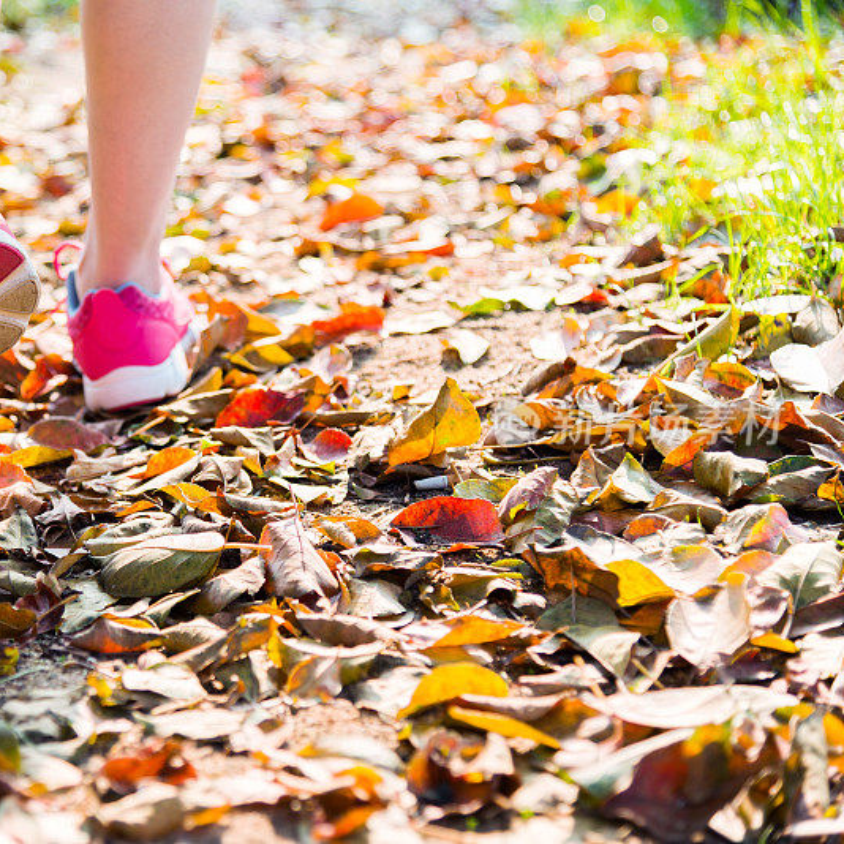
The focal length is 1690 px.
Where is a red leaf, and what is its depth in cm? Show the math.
Pixel: (452, 519)
Endpoints: (397, 514), (500, 523)
Size in pixels = √((500 − 397)² + (523 − 514)²) = 103 px
Actual size ≈ 7.0 cm
Depth = focal length × actual size / size in pixels = 1690 × 7.0 / 103 = 114.9 cm
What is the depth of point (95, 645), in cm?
104.6
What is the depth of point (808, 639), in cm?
99.5
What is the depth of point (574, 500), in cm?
113.9
